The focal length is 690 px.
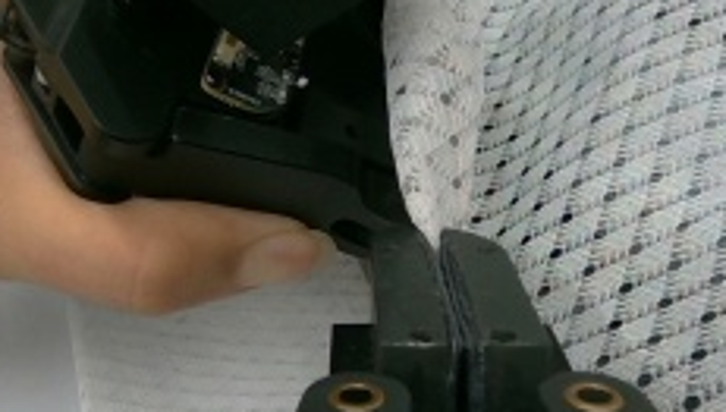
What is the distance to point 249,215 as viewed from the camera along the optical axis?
130mm

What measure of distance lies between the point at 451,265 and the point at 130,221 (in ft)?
0.19

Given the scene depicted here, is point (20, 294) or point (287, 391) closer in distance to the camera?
point (287, 391)

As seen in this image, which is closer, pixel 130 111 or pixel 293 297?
pixel 130 111

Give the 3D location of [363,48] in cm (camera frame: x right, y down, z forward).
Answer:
(0.0, -3.3, 14.8)

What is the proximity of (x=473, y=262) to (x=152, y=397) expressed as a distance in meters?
0.13

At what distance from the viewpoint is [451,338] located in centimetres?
8.0

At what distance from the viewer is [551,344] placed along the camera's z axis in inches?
3.03

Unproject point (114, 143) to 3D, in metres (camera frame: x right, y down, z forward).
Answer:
(-0.040, -0.010, 0.110)

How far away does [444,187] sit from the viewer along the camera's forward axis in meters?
0.13

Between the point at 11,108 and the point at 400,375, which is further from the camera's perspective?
the point at 11,108

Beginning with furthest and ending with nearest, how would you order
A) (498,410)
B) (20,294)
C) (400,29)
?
(20,294), (400,29), (498,410)

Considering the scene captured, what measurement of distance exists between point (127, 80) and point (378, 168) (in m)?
0.05

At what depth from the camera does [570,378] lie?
0.238 feet

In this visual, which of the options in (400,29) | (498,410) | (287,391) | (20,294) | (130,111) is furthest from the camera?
(20,294)

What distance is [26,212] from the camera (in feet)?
0.40

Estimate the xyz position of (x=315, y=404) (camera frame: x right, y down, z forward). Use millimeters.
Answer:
(-5, 20, 69)

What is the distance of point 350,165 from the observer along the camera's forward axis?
0.12 metres

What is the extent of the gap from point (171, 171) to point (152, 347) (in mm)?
99

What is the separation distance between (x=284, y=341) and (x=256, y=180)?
0.08 meters

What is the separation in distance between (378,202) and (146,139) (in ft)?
0.14

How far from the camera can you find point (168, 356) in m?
0.20

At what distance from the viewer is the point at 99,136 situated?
4.31 inches
